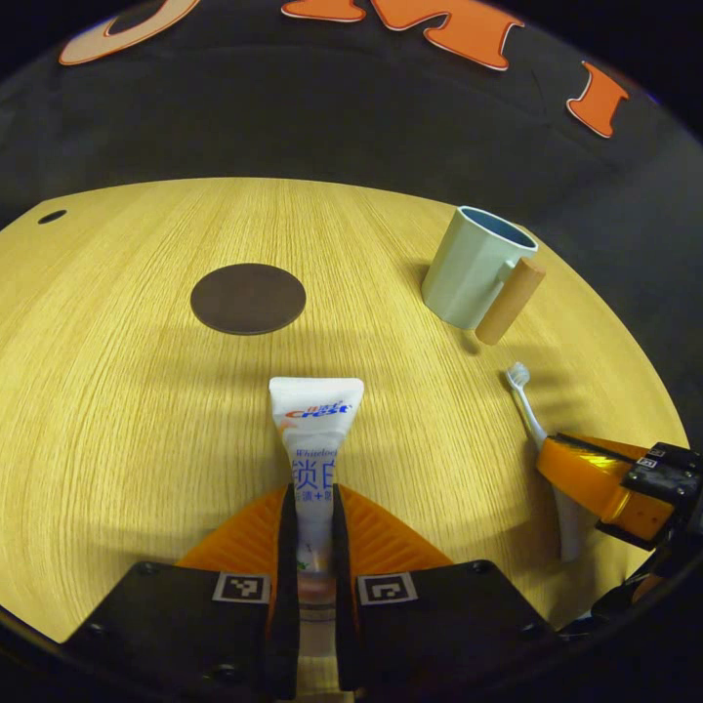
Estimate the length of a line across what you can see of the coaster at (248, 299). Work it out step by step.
Real size ≈ 9.2 cm
Edges: (190, 299), (306, 299)
Size in the image = 306 - 190 = 116 px
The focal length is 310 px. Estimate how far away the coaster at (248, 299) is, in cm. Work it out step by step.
Depth = focal length × real size / size in the image = 310 × 9.2 / 116 = 24.6 cm
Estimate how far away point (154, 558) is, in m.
0.110
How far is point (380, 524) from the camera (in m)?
0.102
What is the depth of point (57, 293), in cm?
22.4
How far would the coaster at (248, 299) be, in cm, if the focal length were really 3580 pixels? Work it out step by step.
Depth = focal length × real size / size in the image = 3580 × 9.2 / 116 = 283.9 cm
